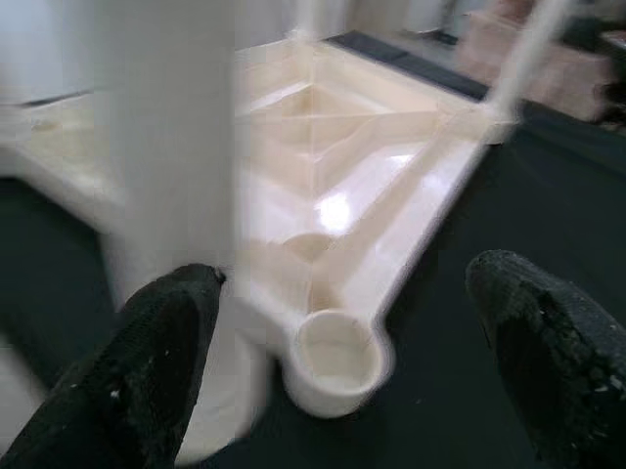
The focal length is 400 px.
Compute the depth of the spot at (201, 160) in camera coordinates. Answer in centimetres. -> Around 8.9 cm.
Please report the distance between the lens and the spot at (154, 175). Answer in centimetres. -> Around 9.0 cm.
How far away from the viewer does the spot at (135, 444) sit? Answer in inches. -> Around 2.5 in.
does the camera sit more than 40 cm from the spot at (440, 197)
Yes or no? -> No.
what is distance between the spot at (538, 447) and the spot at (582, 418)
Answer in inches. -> Around 0.6 in.
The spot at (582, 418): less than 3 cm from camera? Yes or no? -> No.
